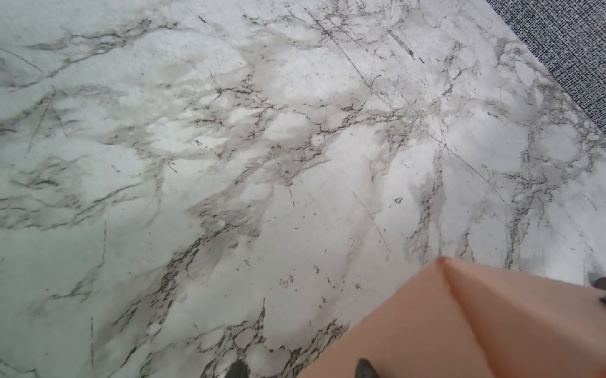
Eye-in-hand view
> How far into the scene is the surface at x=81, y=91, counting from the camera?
0.178 meters.
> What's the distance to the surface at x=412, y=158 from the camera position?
0.267 meters.
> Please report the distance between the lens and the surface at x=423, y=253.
0.223 meters.
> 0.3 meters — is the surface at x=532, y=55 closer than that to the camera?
No.
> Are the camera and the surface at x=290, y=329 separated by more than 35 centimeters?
No.
